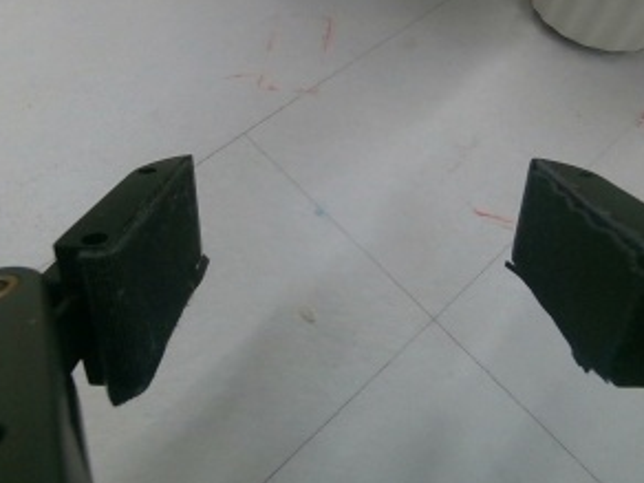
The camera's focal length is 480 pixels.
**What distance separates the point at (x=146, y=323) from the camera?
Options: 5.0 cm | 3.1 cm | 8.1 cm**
8.1 cm

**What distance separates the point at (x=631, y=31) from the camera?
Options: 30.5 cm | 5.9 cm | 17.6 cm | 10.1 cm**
17.6 cm

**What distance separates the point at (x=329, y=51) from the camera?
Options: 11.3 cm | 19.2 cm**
19.2 cm

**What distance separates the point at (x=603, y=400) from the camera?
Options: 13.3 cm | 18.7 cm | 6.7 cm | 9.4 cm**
13.3 cm

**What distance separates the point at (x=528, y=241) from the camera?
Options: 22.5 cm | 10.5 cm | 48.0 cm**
10.5 cm

